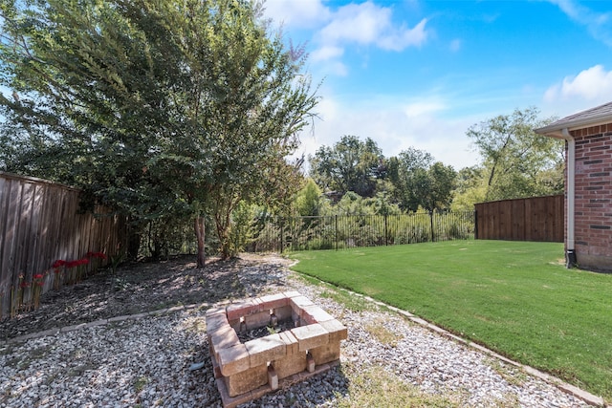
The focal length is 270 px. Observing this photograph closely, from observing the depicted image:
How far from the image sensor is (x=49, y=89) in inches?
181

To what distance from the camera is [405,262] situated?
6070 mm

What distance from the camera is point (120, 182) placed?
542 centimetres

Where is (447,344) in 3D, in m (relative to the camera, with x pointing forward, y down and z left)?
(2.60, 1.33, -1.33)

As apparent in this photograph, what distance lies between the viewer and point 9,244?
11.0 ft

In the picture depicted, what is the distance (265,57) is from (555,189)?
61.5 feet

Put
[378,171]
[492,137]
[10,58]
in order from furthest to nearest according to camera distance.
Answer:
[378,171], [492,137], [10,58]

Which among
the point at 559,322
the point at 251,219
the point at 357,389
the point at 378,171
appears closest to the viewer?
the point at 357,389

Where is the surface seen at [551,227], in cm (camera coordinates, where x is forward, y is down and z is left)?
(878, 76, -784)

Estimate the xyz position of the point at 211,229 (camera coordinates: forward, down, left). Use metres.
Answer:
(7.03, 0.66, 2.41)

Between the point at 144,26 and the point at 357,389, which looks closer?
the point at 357,389

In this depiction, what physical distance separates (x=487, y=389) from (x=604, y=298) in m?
2.82

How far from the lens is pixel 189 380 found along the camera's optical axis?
2.10 meters

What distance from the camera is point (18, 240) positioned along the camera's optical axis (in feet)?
11.5

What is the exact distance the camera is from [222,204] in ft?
19.6

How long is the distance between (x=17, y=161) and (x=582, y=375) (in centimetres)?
780

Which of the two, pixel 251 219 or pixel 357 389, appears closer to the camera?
pixel 357 389

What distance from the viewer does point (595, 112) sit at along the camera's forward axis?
15.9 feet

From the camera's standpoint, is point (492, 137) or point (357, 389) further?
point (492, 137)

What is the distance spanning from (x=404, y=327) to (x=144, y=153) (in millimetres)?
4660

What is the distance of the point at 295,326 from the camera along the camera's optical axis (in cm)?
286

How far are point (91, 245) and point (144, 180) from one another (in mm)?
1589

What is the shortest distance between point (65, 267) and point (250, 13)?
18.3ft
